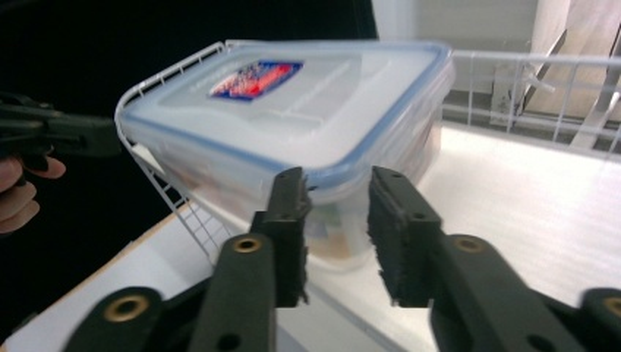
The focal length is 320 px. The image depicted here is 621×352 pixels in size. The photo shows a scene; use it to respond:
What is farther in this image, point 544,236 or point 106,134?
point 106,134

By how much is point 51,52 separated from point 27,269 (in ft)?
2.05

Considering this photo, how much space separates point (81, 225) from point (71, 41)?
0.54 m

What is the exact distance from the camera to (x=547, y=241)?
0.15 meters

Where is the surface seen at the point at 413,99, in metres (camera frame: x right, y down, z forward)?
(0.046, -0.034, 0.142)

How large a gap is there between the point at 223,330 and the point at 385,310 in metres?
0.11

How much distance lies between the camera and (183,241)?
19.89 inches

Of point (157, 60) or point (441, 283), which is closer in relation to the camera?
point (441, 283)

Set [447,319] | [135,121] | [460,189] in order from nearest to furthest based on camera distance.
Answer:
[447,319] < [460,189] < [135,121]

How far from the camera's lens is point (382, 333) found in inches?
5.16

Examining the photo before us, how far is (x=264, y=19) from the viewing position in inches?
52.59

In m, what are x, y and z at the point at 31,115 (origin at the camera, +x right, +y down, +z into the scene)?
(-0.200, -0.043, 0.227)

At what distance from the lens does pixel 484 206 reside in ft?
0.56

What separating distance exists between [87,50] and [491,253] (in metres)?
1.20

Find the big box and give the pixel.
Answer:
(293, 110)

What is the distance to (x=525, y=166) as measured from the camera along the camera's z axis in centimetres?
18.4

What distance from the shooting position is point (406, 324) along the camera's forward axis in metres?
0.13

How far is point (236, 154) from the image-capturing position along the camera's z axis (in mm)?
150
